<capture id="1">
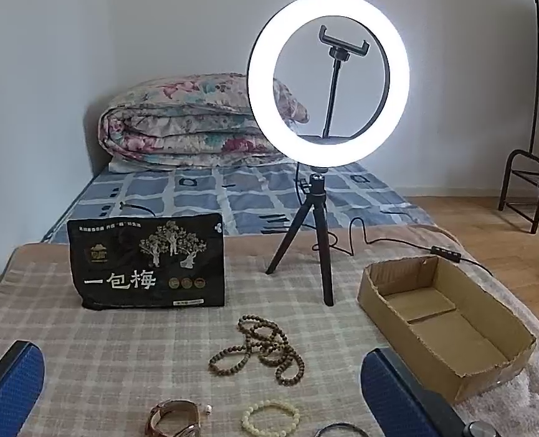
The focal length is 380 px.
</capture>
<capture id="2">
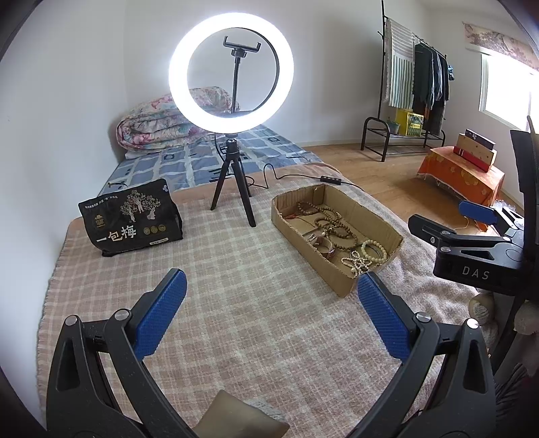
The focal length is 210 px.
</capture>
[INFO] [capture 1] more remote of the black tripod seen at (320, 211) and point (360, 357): the black tripod seen at (320, 211)
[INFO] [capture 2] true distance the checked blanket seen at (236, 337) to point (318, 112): 199.8 centimeters
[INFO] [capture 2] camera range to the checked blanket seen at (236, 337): 26.8 centimeters
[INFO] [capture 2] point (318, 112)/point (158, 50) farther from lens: point (318, 112)
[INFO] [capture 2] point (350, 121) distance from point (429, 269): 204.8 centimeters
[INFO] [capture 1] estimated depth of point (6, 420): 6.9 centimeters
